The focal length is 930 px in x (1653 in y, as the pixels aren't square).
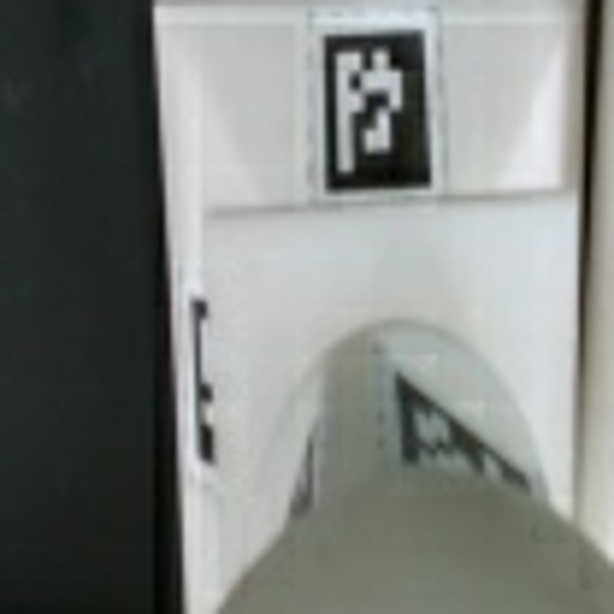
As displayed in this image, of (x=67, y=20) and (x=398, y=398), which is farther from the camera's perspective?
(x=67, y=20)

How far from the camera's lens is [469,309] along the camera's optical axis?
14.3 centimetres

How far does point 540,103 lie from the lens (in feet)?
0.620

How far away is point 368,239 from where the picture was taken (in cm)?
14.2

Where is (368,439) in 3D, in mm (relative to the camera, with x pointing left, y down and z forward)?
(-7, 9, 109)

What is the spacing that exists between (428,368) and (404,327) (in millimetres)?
11

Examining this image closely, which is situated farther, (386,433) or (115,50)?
(115,50)

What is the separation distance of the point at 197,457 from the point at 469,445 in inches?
3.76

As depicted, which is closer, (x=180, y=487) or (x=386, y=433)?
(x=386, y=433)

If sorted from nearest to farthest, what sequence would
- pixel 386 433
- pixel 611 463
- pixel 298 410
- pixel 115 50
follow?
pixel 386 433 → pixel 298 410 → pixel 611 463 → pixel 115 50

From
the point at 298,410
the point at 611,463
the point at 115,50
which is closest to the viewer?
the point at 298,410

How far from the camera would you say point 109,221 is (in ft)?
0.661

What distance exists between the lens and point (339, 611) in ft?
0.244

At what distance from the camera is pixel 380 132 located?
18.8cm

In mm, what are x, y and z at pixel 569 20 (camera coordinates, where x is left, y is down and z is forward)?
(-53, -33, 189)

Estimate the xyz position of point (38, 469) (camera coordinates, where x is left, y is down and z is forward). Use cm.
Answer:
(5.8, 2.0, 20.9)

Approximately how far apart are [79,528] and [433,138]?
9.1cm

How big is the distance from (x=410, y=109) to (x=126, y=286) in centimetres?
6.4

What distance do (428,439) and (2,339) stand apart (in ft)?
0.395

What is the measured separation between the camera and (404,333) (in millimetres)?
133

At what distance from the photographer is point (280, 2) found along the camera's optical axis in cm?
19.2

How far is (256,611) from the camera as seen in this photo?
0.078 m
